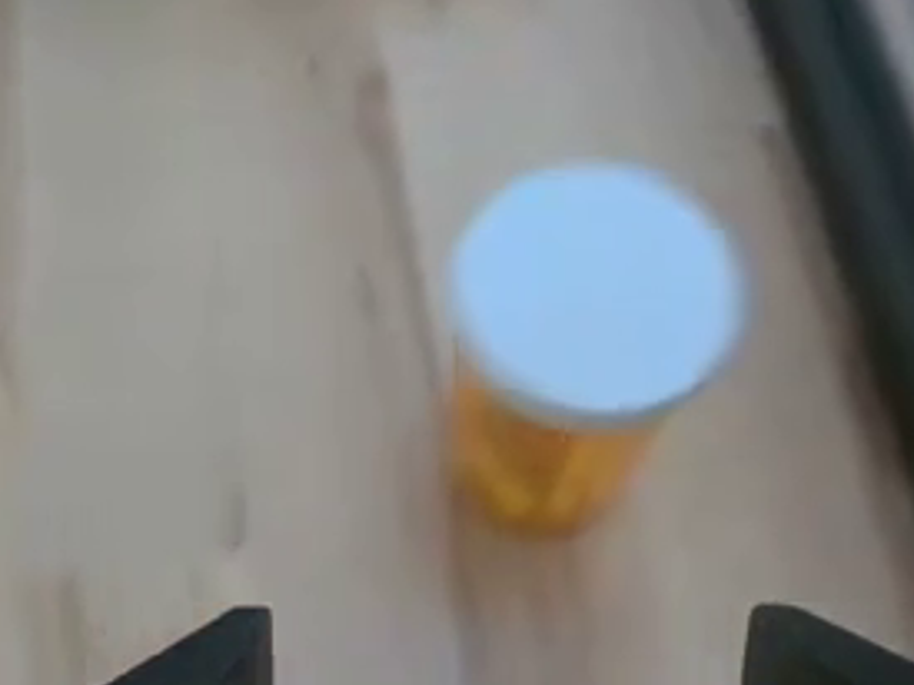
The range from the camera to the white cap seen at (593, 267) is 6.6in.
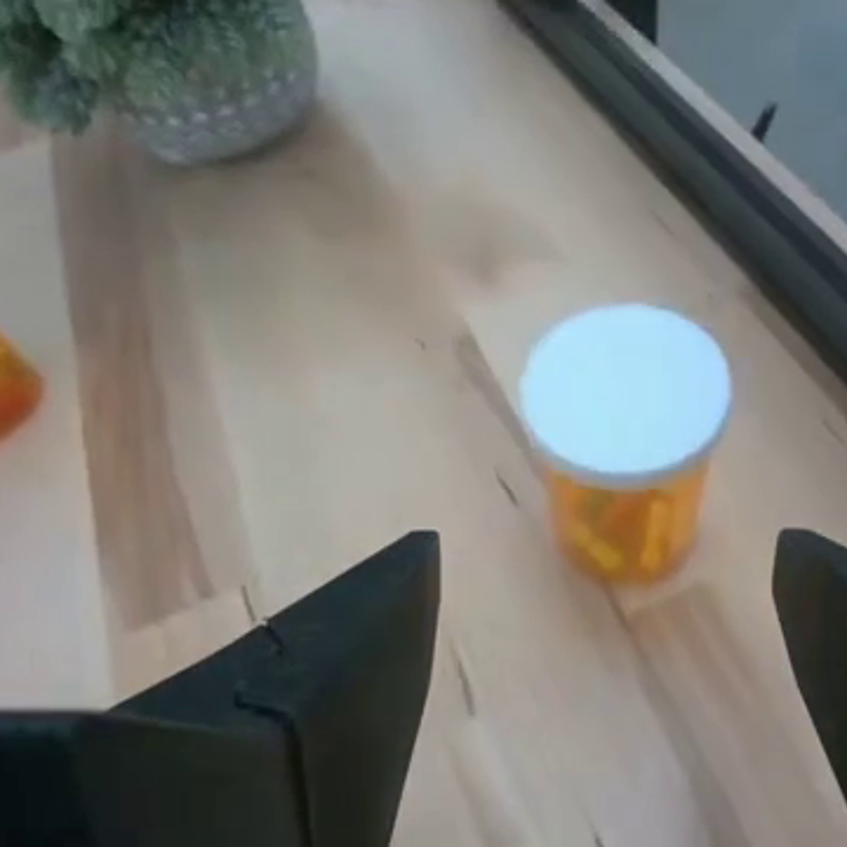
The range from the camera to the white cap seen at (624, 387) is 6.4in.
